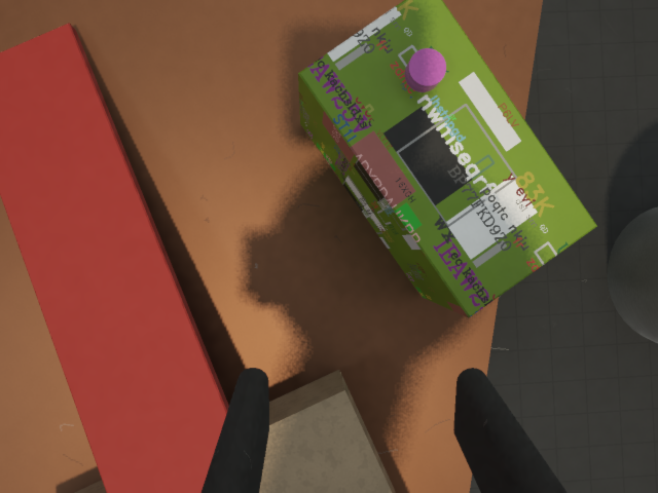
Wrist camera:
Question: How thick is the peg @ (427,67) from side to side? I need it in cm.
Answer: 1.0

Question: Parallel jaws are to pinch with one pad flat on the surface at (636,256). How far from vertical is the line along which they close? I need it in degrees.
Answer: 83

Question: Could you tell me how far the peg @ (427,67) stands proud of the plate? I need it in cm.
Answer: 0.6

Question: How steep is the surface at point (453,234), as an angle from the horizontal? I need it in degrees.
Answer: 0

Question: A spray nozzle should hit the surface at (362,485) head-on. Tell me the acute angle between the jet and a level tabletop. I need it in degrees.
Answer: 90

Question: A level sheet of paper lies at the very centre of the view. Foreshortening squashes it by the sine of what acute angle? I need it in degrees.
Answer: 88

